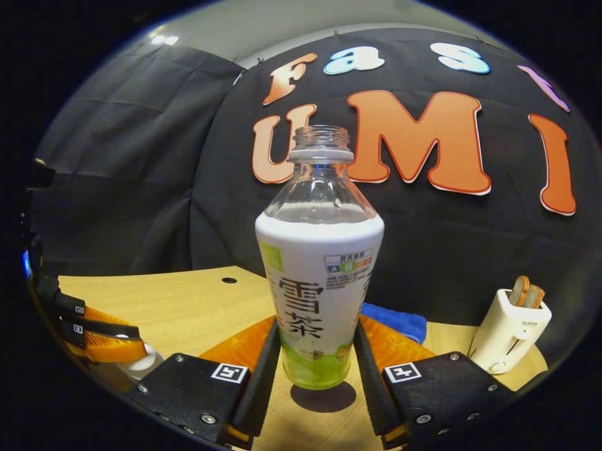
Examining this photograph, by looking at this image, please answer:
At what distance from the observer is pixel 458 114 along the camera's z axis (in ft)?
0.980

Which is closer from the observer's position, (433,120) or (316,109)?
(433,120)

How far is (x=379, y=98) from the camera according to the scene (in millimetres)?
421

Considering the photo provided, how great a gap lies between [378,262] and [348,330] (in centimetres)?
37.8

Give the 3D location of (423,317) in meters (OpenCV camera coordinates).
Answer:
(0.269, 0.233, 0.344)

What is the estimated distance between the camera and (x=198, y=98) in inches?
30.60

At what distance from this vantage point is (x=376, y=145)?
42.8 centimetres

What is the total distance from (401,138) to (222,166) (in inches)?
27.33

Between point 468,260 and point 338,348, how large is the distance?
396mm

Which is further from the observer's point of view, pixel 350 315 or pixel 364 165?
pixel 364 165

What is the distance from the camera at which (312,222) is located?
0.073m

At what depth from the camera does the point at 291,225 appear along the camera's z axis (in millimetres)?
74

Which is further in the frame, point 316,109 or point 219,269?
point 219,269

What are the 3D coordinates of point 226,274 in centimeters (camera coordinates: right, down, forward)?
(-26.5, 19.2, 65.5)

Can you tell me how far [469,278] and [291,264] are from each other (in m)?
0.451

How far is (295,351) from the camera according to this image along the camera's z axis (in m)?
0.105

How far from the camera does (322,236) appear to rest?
0.225 feet

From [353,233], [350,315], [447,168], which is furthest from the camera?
[447,168]

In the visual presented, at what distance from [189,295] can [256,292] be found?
0.637 ft

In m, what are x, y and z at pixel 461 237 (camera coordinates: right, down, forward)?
(0.333, 0.026, 0.324)

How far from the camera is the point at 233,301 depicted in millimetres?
465

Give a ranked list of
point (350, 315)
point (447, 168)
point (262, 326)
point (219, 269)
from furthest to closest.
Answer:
point (219, 269) > point (447, 168) > point (262, 326) > point (350, 315)

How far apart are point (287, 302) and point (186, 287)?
544mm
